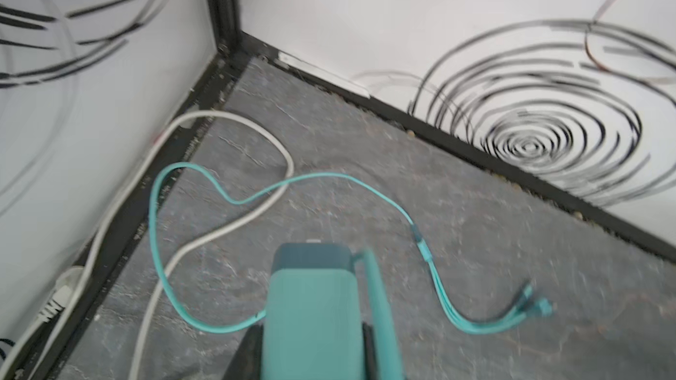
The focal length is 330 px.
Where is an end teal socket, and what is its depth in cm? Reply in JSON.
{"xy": [312, 379], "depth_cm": 7.4}
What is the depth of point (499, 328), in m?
0.362
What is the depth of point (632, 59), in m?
0.301
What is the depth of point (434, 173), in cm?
41.7
